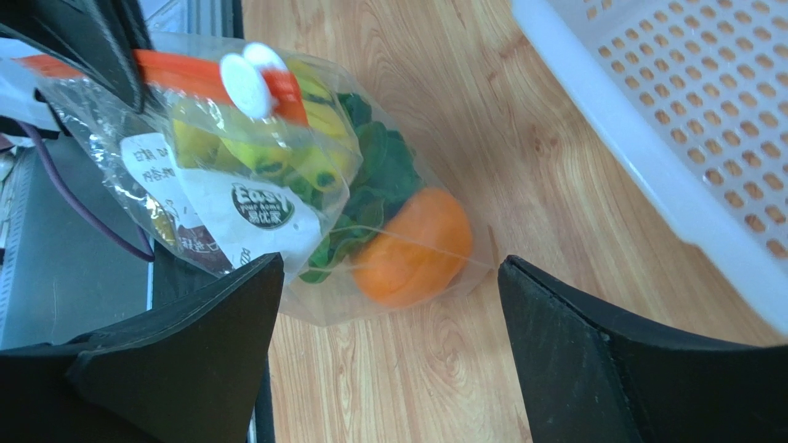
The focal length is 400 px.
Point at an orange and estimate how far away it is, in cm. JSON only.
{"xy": [417, 247], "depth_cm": 22.5}
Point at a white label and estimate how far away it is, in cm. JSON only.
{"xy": [263, 205], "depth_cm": 16.1}
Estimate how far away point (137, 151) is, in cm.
17.1
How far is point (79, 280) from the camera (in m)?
0.529
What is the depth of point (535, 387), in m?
0.112
